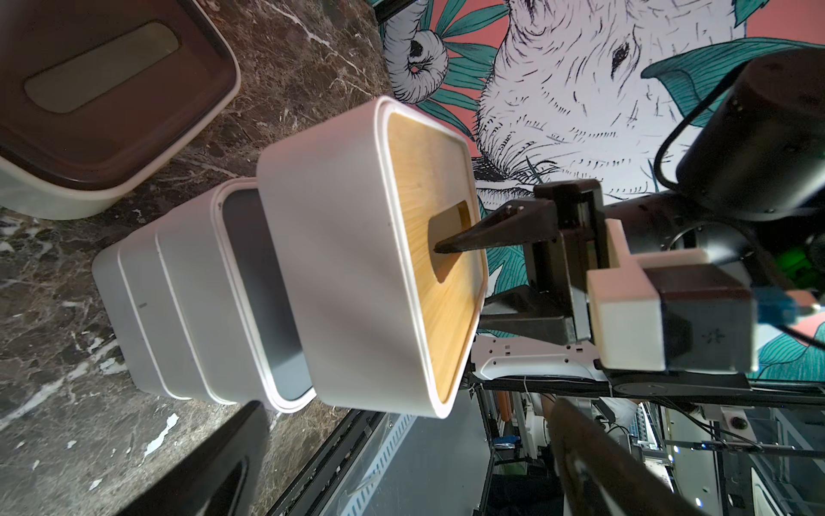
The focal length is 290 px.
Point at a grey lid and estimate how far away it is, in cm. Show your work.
Location: (263, 291)
Edge pixels: (236, 190), (295, 400)
Apparent size = √((295 - 236)² + (400 - 190)²) = 218 px
Actual size ≈ 10.8 cm
Distance = focal length × actual size / apparent size = 290 × 10.8 / 218 = 14.4 cm
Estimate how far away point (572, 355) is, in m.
0.413
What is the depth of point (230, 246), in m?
0.138
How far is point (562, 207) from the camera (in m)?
0.175
